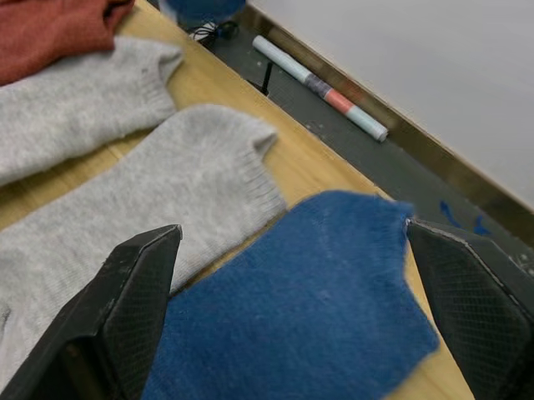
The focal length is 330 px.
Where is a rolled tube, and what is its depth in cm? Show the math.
Location: (321, 87)
Opposite edges: (254, 38), (386, 137)
Apparent size = sqrt((386 - 254)**2 + (137 - 38)**2) = 165 px
Physical size ~ 56.9 cm
Distance from the camera = focal length * physical size / apparent size = 330 * 56.9 / 165 = 113.8 cm
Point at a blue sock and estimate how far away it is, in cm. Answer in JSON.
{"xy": [309, 308], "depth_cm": 15.9}
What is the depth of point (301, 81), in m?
1.09
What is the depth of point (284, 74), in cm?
112.1
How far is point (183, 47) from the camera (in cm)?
23.7
